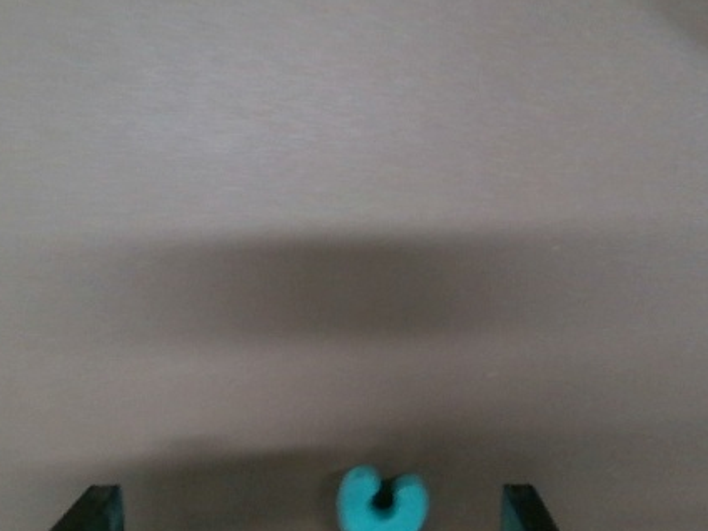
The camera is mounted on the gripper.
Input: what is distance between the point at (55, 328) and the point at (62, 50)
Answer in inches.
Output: 3.1 inches
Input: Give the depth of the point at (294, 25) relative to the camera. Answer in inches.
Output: 7.1 inches
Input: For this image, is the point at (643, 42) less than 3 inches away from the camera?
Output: no
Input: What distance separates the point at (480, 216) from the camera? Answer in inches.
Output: 7.5 inches
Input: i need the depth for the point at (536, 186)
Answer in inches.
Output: 7.5 inches
